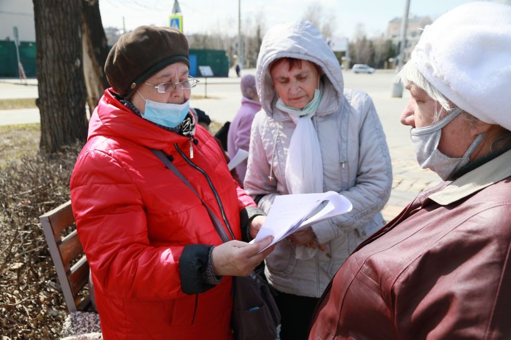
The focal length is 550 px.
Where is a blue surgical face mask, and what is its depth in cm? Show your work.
Pixel: (165, 112)
Opposite edges: (144, 110), (186, 114)
Span in pixels = sqrt((186 - 144)^2 + (114 - 110)^2) = 42 px
Physical span ≈ 12.2 cm
Depth = focal length * physical span / span in pixels = 550 * 12.2 / 42 = 159.8 cm
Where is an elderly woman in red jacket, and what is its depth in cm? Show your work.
Pixel: (155, 203)
Opposite edges: (138, 28), (175, 337)
Span in pixels = sqrt((175 - 138)^2 + (337 - 28)^2) = 311 px
Physical span ≈ 84.1 cm
Depth = focal length * physical span / span in pixels = 550 * 84.1 / 311 = 148.7 cm
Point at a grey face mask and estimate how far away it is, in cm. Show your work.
Pixel: (432, 152)
Opposite edges: (412, 128), (462, 166)
Span in pixels = sqrt((462 - 412)^2 + (166 - 128)^2) = 63 px
Physical span ≈ 14.4 cm
Depth = focal length * physical span / span in pixels = 550 * 14.4 / 63 = 125.7 cm
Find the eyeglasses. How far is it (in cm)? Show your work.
Pixel: (174, 85)
Opposite edges: (145, 84), (198, 81)
Span in pixels = sqrt((198 - 145)^2 + (84 - 81)^2) = 53 px
Physical span ≈ 15.2 cm
Depth = focal length * physical span / span in pixels = 550 * 15.2 / 53 = 157.7 cm
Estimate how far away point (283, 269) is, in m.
1.871
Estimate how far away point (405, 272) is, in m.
1.129
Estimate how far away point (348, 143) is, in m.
1.790
